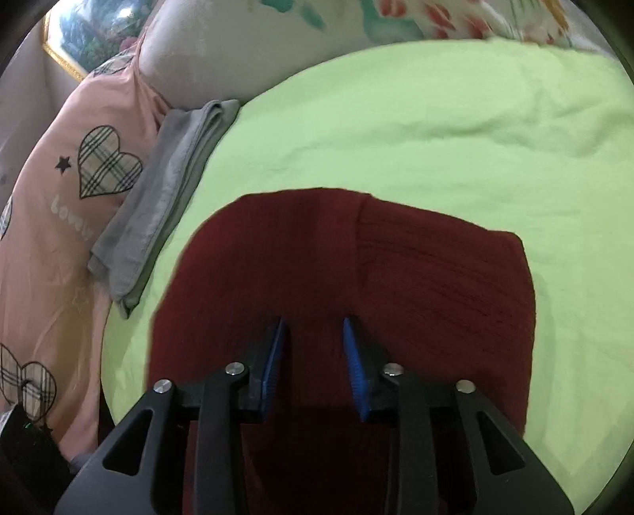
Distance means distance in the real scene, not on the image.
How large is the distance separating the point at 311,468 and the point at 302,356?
0.188 feet

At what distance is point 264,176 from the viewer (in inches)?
10.92

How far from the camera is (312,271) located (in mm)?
132

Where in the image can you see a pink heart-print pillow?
[52,222]

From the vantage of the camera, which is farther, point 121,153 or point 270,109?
point 121,153

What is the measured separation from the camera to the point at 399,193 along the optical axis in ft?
0.557

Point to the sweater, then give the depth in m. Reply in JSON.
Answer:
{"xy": [436, 285], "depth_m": 0.110}

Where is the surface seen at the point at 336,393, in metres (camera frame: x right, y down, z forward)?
(0.009, 0.059, 0.099)

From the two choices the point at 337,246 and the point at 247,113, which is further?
the point at 247,113

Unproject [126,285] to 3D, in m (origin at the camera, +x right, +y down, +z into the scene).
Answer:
(-0.338, 0.043, 0.342)

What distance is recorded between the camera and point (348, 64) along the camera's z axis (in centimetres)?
27.4

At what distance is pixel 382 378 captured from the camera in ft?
0.239

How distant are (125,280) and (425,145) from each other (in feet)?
1.596

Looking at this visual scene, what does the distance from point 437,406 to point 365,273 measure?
75 mm

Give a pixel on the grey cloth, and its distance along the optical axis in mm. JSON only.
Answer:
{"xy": [167, 186], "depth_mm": 394}

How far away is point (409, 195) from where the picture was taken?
0.165 metres

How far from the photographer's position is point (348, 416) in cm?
9.2

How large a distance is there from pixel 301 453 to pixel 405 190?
0.585 ft

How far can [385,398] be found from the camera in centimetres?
6.7

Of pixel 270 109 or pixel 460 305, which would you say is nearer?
pixel 460 305
